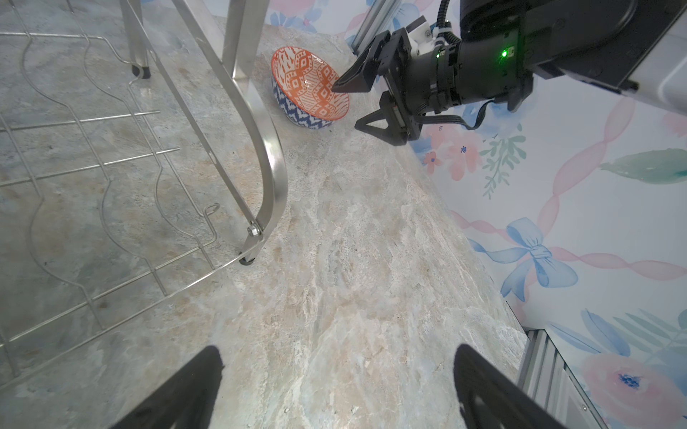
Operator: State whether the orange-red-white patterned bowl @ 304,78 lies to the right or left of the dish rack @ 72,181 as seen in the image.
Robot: Right
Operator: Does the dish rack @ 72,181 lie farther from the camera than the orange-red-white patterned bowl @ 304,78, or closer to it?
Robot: Closer
